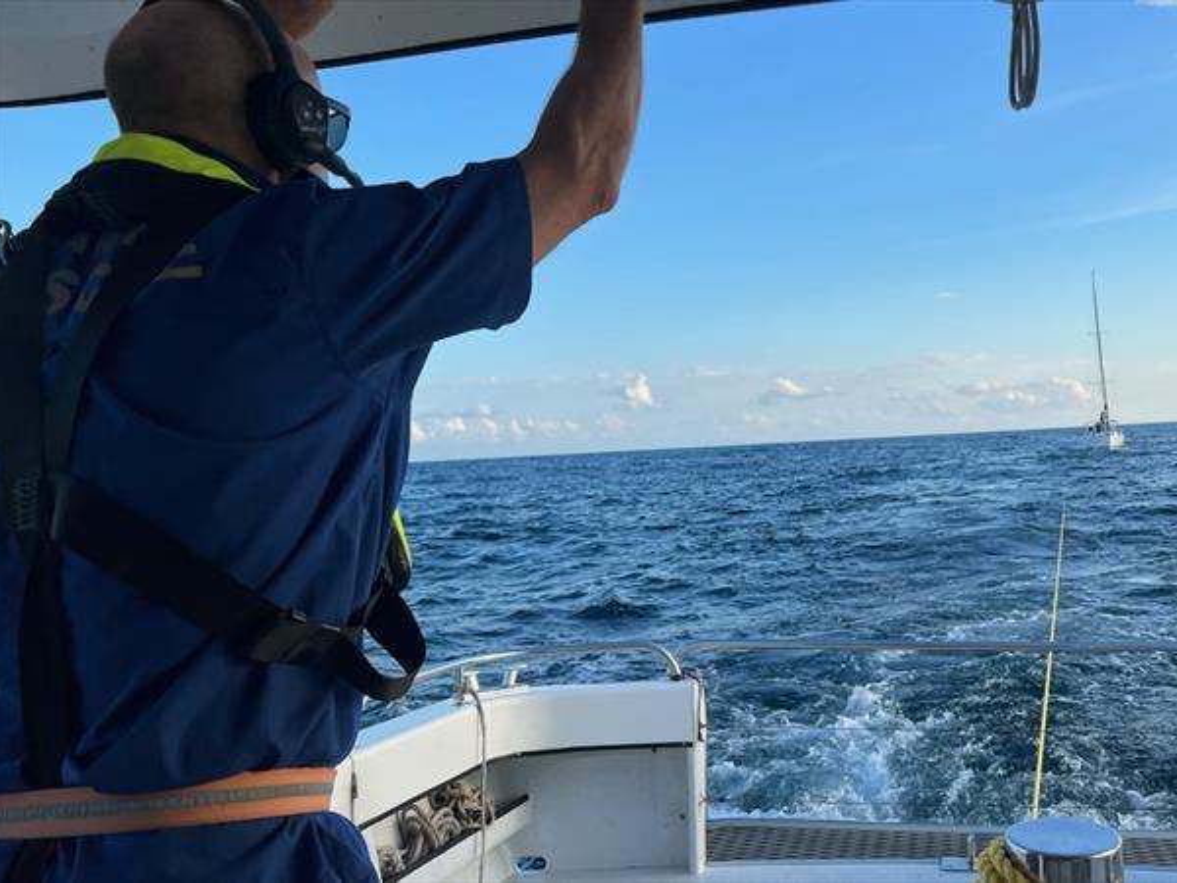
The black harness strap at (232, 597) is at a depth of 96.2 cm.
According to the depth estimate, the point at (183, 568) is 95.4 cm from the camera.
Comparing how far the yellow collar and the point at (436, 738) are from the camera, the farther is the point at (436, 738).
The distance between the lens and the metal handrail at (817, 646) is 300.2 cm.
